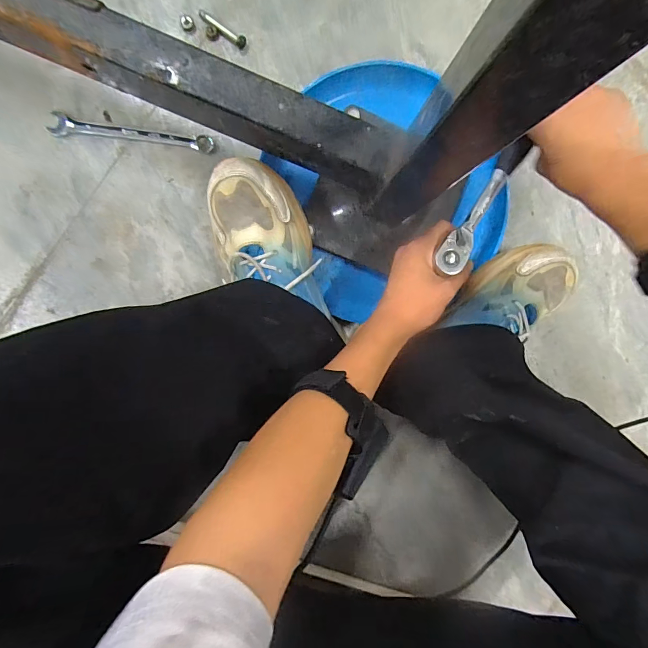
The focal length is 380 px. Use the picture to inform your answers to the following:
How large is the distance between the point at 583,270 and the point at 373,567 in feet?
1.556

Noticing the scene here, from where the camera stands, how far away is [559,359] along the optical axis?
502mm

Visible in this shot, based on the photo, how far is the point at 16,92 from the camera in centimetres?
43.2

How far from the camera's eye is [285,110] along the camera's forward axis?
0.328 metres

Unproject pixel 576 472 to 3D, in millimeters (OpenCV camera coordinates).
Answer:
(201, 118, 304)

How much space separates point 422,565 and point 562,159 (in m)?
0.502

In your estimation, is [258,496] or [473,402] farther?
[473,402]

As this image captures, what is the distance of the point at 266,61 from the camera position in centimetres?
45.3

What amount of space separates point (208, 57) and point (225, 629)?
0.392 meters

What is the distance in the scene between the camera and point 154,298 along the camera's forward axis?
0.454m

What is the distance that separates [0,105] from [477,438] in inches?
24.52

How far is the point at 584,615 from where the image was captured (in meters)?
0.303

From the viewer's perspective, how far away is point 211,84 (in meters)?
0.323

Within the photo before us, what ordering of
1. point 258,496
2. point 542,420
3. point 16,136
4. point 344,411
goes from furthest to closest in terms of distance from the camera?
point 16,136 > point 542,420 > point 344,411 > point 258,496

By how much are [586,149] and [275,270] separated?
0.903 ft

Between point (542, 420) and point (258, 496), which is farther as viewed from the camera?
point (542, 420)

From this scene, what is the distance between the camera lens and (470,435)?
13.65 inches

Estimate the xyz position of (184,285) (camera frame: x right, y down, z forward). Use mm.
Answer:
(-170, -46, 462)

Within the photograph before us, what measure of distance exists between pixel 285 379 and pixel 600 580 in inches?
11.08

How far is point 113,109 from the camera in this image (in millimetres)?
444

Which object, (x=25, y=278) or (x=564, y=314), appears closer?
(x=25, y=278)

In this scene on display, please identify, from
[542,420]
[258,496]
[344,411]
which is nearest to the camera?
[258,496]

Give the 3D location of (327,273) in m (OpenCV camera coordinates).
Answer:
(0.004, -0.062, 0.467)
